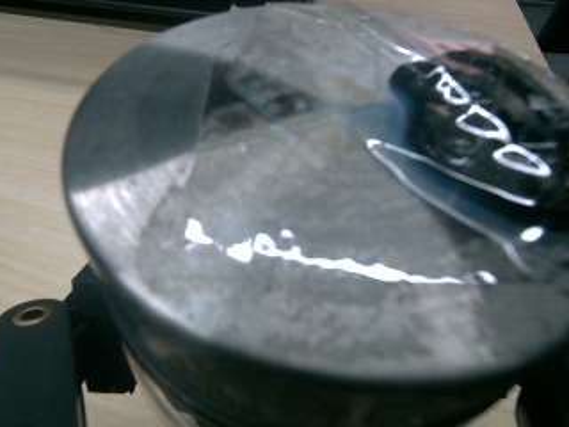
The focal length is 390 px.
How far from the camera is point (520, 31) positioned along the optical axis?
32.6cm

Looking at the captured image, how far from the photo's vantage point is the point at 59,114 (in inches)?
8.84

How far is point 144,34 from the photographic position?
0.303 metres

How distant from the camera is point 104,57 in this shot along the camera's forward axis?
0.275 m

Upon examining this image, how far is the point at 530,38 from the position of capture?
1.041 feet

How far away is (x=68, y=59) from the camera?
27.1 centimetres

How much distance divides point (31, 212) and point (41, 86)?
0.396 ft

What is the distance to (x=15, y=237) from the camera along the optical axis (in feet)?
0.532

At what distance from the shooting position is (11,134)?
0.690 ft

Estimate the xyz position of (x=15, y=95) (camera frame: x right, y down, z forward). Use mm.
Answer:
(-177, -78, 237)

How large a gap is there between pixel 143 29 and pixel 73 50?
60mm

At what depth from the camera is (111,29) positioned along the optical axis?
307 millimetres

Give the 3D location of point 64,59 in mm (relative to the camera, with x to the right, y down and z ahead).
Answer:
(-163, -114, 271)

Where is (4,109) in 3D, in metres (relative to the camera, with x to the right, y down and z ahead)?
(-0.176, -0.066, 0.226)
